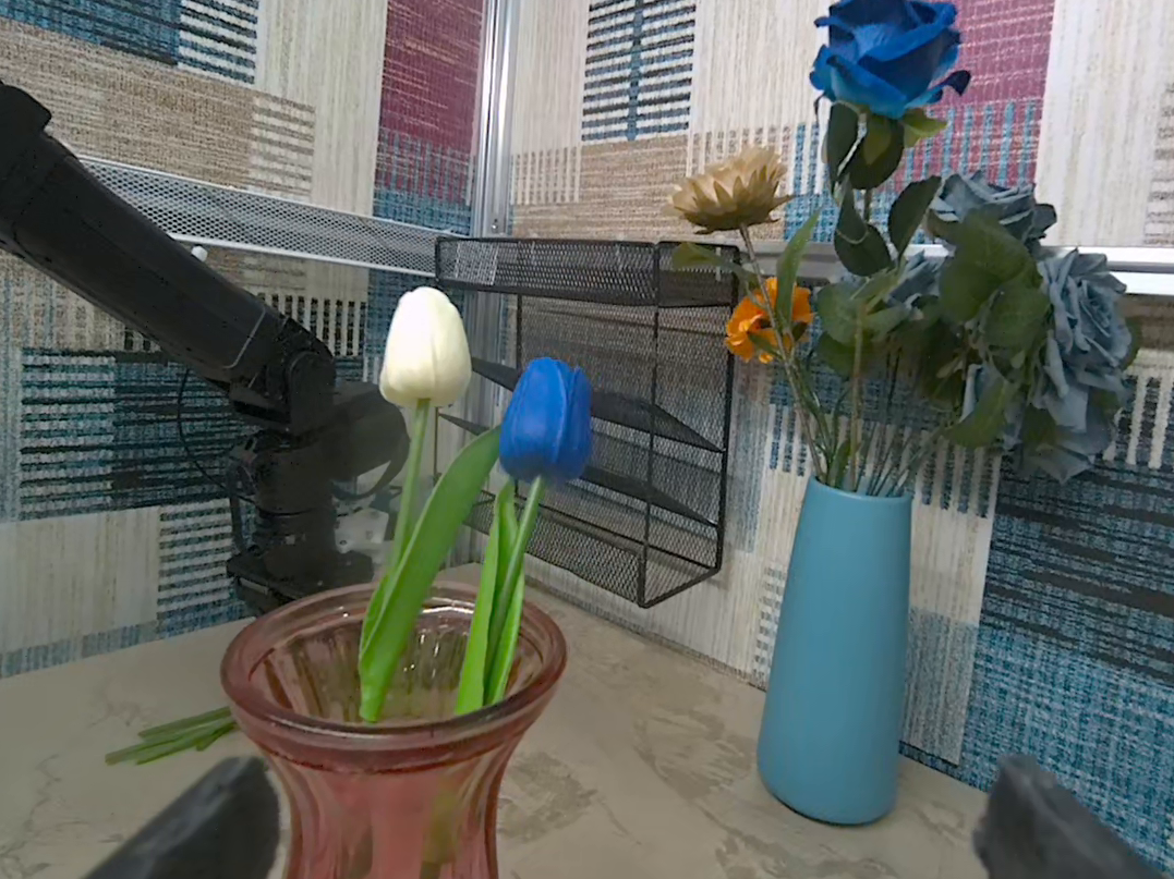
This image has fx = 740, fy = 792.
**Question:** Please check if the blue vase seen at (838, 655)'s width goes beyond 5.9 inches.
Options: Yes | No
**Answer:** No

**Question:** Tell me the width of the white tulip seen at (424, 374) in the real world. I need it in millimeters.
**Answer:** 31 millimeters

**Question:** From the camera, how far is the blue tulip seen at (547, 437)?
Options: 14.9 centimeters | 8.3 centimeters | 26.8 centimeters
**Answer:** 26.8 centimeters

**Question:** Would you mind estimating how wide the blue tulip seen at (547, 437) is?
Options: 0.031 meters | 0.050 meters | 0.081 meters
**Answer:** 0.031 meters

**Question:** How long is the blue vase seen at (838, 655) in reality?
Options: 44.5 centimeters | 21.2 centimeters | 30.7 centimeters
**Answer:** 21.2 centimeters

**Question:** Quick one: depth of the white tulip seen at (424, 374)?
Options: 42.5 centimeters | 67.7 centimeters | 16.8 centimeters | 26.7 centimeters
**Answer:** 26.7 centimeters

